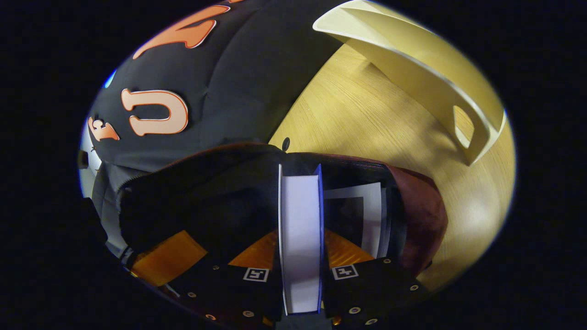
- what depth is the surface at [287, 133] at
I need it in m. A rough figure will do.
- 0.53 m or so.
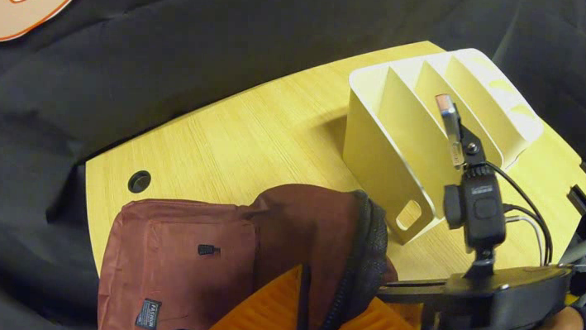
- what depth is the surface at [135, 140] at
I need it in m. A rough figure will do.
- 0.54 m or so.
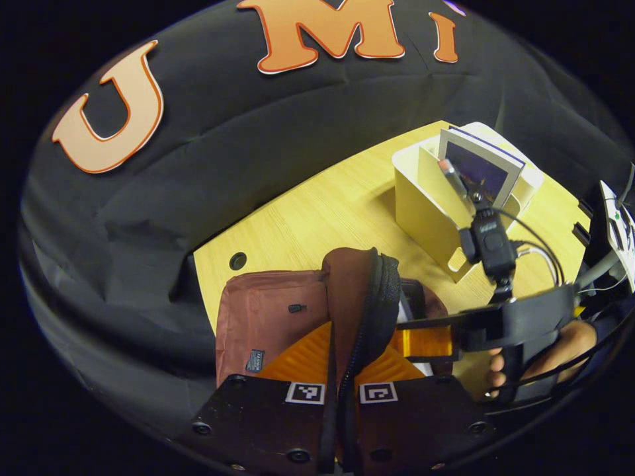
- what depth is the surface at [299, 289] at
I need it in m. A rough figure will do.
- 0.36 m or so.
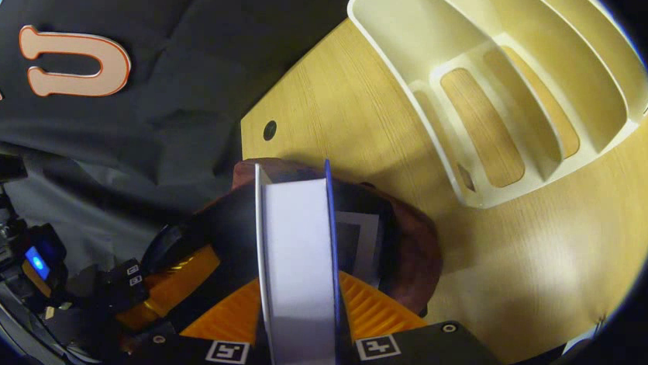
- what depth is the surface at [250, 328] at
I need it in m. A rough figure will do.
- 0.08 m or so.
